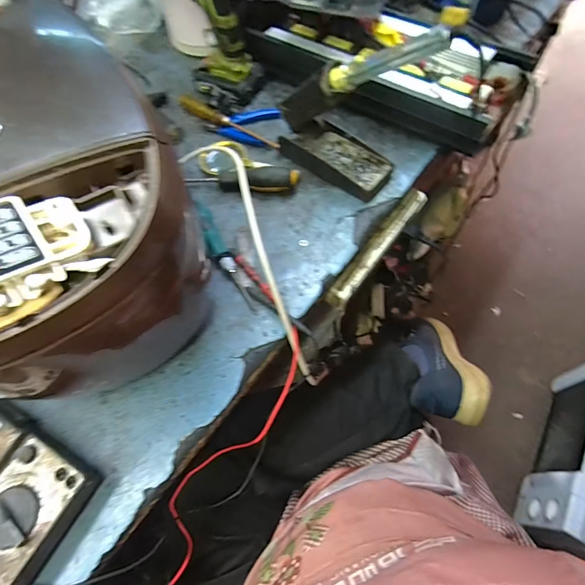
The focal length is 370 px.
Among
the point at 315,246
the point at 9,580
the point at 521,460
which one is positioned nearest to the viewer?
the point at 9,580

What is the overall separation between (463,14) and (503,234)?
3.283 ft

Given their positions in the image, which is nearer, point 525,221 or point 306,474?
point 306,474

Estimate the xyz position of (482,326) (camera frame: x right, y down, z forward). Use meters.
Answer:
(0.684, 0.123, 1.330)

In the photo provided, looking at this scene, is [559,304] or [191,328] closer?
[191,328]

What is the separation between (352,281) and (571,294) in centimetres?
122.5

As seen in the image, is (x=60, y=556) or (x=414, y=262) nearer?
(x=60, y=556)

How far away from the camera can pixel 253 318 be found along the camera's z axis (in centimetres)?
44.3

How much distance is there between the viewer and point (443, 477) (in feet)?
1.719

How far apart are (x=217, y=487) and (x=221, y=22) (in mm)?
642

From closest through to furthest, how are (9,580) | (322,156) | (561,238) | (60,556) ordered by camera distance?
(9,580), (60,556), (322,156), (561,238)

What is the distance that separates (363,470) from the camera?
0.536m

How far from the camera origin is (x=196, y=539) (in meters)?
0.464

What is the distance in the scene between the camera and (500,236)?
1453mm

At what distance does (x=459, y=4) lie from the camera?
0.669 m

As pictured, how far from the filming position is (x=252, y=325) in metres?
0.439

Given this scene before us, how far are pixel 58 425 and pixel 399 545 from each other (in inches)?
14.37

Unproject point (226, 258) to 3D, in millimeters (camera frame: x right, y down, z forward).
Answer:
(-84, -43, 469)

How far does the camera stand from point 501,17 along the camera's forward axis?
679mm

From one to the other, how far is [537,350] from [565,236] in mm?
527

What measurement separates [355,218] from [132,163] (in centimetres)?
32.1

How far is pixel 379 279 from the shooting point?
4.339ft

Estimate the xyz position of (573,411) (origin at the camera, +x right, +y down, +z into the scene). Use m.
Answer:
(0.765, 0.324, 1.004)
